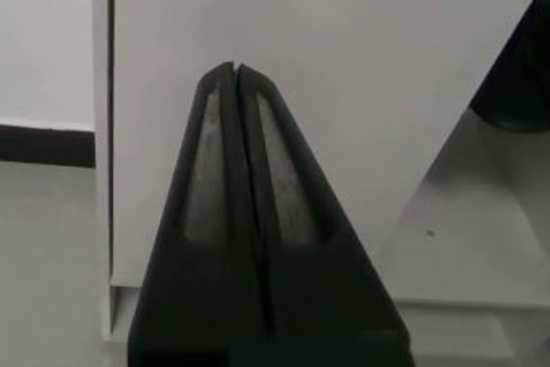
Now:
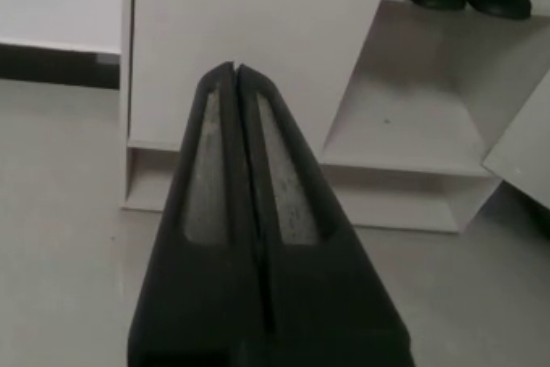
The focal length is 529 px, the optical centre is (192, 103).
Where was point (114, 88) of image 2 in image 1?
[98, 169]
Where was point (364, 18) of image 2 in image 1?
[424, 156]
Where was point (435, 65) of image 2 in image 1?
[484, 150]
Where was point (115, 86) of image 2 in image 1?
[99, 167]
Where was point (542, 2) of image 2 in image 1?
out of view
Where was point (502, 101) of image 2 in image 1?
out of view
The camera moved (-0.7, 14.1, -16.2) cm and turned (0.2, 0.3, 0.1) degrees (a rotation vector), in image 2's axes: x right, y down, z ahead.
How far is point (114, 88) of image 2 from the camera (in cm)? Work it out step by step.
Same point in image 1: (98, 169)
Lens distortion: small
With the camera's turn undone = (98, 169) rotated by (-0.2, -0.3, -0.1) degrees = (95, 171)
Parallax in y = 171 - 88 = 83 px
Pixels from centre = 171 - 103 = 68 px
Depth = (focal length · move down - pixels from centre · move ahead) / parallax = (529 · 14.1 - 68 · (-16.2)) / 83 = (7458.9 - (-1101.6)) / 83 = 8560.5 / 83 = 103.1 cm
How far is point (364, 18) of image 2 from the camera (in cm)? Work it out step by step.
Same point in image 1: (424, 156)
Lens distortion: small
With the camera's turn undone = (424, 156) rotated by (-0.2, -0.3, -0.1) degrees = (421, 157)
Parallax in y = 157 - 18 = 139 px
Pixels from centre = 157 - 103 = 54 px
Depth = (focal length · move down - pixels from centre · move ahead) / parallax = (529 · 14.1 - 54 · (-16.2)) / 139 = (7458.9 - (-874.8)) / 139 = 8333.7 / 139 = 60.0 cm
